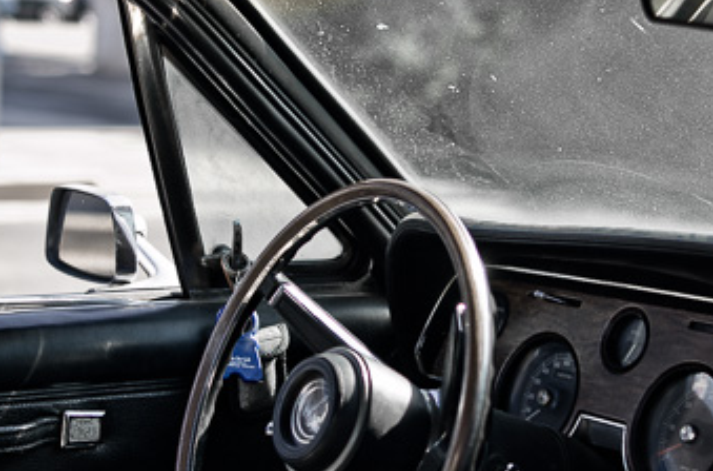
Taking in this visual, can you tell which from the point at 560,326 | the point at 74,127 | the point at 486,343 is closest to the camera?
the point at 486,343

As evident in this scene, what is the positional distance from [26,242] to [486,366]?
787 cm

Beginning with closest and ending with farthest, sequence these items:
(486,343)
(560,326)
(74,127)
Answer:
(486,343) → (560,326) → (74,127)

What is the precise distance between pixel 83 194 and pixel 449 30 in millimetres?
803

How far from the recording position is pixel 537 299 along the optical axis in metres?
2.94

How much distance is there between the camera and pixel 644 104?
118 inches

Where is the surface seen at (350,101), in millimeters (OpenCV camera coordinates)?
(-13, -269, 3256)

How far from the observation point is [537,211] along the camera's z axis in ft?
10.5

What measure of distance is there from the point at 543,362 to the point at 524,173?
0.48 metres

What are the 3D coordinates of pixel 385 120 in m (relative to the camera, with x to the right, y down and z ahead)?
(0.06, -0.23, 3.27)

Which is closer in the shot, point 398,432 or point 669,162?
point 398,432

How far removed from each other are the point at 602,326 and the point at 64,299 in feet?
3.36

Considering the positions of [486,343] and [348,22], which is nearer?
[486,343]

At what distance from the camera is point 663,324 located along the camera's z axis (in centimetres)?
271

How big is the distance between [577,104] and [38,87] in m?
19.6

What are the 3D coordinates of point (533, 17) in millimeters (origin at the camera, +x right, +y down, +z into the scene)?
(333, -410, 3046)

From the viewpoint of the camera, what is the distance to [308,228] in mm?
2531

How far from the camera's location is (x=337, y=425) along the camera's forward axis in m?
2.19

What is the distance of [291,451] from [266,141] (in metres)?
1.08

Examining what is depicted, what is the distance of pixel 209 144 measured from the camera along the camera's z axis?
3.25 metres

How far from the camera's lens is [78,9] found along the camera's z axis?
3452cm

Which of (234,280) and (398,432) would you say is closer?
(398,432)

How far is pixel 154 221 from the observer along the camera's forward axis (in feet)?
10.6
